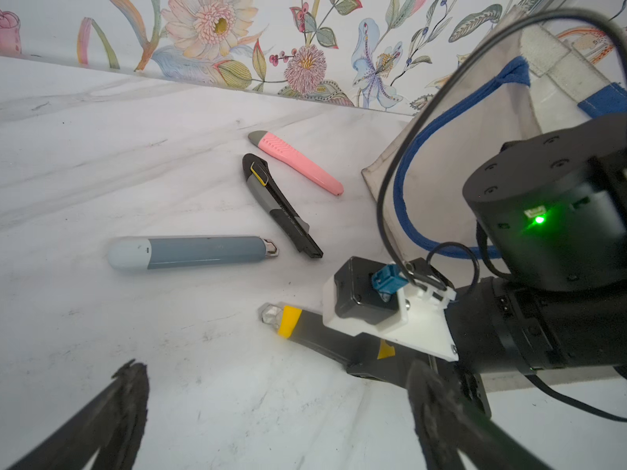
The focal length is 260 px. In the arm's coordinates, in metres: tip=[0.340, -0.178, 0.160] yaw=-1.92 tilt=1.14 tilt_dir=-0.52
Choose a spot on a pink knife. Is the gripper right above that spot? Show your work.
Pink knife: at (263, 139)
Spot straight below the gripper: (215, 410)
Gap right in the picture ≈ 0.022 m
Gap up in the picture ≈ 0.307 m
Picture right, in the arm's axes = (cos(yaw), sin(yaw)) = (cos(-1.92), sin(-1.92)) = (-0.342, -0.940)
Picture up, in the arm's axes = (-sin(yaw), cos(yaw)) = (0.940, -0.342)
Move = gap right * picture right + gap up * picture up = 0.022 * (-0.342, -0.940) + 0.307 * (0.940, -0.342) = (0.281, -0.126) m
Target = tip + move = (0.340, -0.178) + (0.281, -0.126) = (0.621, -0.304) m
Distance to move = sqrt(0.281^2 + (-0.126)^2) = 0.308 m
Lined up (within 0.02 m)? 0.308 >= 0.02, so no
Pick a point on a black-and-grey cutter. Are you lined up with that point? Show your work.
Black-and-grey cutter: at (261, 183)
Spot straight below the gripper: (215, 410)
Gap right in the picture ≈ 0.021 m
Gap up in the picture ≈ 0.219 m
Picture right, in the arm's axes = (cos(yaw), sin(yaw)) = (cos(-1.92), sin(-1.92)) = (-0.342, -0.940)
Picture up, in the arm's axes = (-sin(yaw), cos(yaw)) = (0.940, -0.342)
Move = gap right * picture right + gap up * picture up = 0.021 * (-0.342, -0.940) + 0.219 * (0.940, -0.342) = (0.199, -0.095) m
Target = tip + move = (0.340, -0.178) + (0.199, -0.095) = (0.539, -0.273) m
Distance to move = sqrt(0.199^2 + (-0.095)^2) = 0.221 m
Lined up (within 0.02 m)? 0.221 >= 0.02, so no
